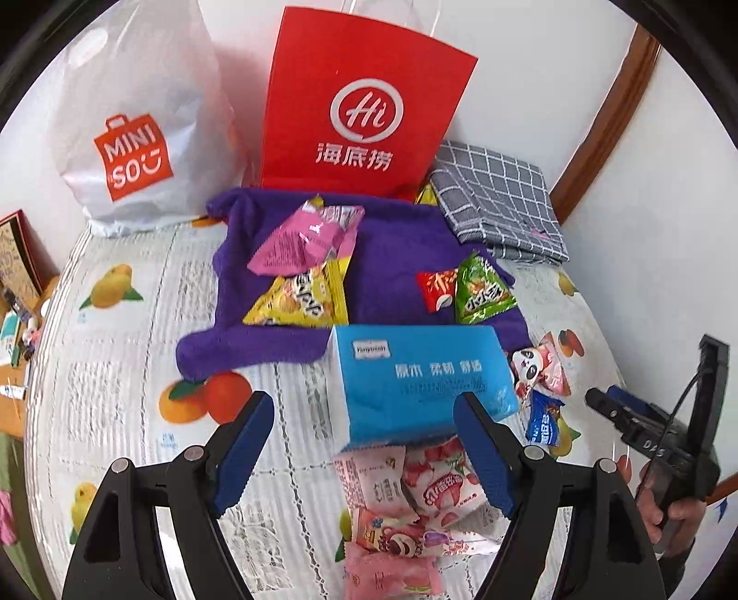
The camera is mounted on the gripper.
What's the range from the camera to the spot at (520, 435)? Roughly is fine. Spell it out.

twenty-six centimetres

The spot at (416, 453) farther than the spot at (499, 467) by? Roughly is fine. Spell it out.

fourteen centimetres

depth from camera for the spot at (373, 131)
Roughly is fine. Spell it out.

twenty-eight centimetres

please estimate depth for the spot at (439, 523)
Roughly is fine. Spell it out.

eighteen centimetres

the spot at (161, 358) further than 40 centimetres from cam

nope

If you stretched a string from the spot at (520, 435) straight to the spot at (416, 453), how long would it be? Roughly is fine. Spell it out.

fourteen centimetres

How far from the camera would you say the spot at (406, 215) is? Roughly is fine. Spell it out.

thirty-eight centimetres

Can you estimate how far the spot at (406, 215) is from the spot at (439, 523)? Roughly is fine. Spell it out.

thirty-seven centimetres

